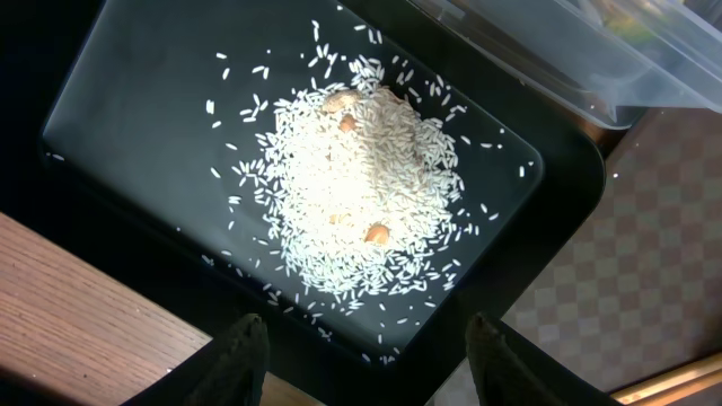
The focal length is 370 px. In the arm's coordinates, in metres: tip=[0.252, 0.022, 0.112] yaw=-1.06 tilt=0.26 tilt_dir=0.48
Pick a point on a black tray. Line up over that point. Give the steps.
Black tray: at (129, 246)
Where the gripper would land: (360, 223)
Error right in the picture ≈ -0.129 m
Error up in the picture ≈ -0.013 m
Picture right, in the arm's axes = (cos(yaw), sin(yaw)) = (cos(-1.06), sin(-1.06)) = (0.489, -0.872)
Picture up, in the arm's axes = (-sin(yaw), cos(yaw)) = (0.872, 0.489)
Move = error right × picture right + error up × picture up = -0.129 × (0.489, -0.872) + (-0.013) × (0.872, 0.489) = (-0.074, 0.106) m
New position = tip + move = (0.252, 0.022) + (-0.074, 0.106) = (0.178, 0.128) m
Distance to move = √((-0.074)² + 0.106²) = 0.129 m
Lined up already (within 0.02 m)? 0.129 ≥ 0.02, so no
